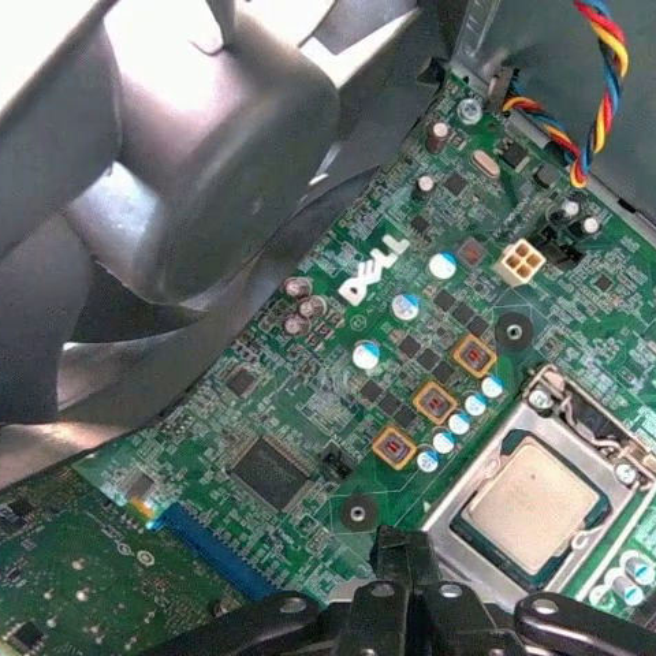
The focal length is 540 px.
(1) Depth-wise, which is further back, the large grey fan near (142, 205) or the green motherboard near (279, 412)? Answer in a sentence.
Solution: Of the pair the large grey fan near (142, 205) and the green motherboard near (279, 412), the one farther out is the green motherboard.
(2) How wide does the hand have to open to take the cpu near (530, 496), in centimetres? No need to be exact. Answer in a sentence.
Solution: The real width of the cpu near (530, 496) is roughly 3 centimetres.
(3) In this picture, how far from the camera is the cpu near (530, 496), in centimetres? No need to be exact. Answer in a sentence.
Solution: The depth of the cpu near (530, 496) is 16 centimetres.
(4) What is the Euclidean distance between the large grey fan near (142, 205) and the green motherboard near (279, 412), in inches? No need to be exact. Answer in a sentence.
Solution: distance from the large grey fan near (142, 205) to the green motherboard near (279, 412) is roughly 5 inches
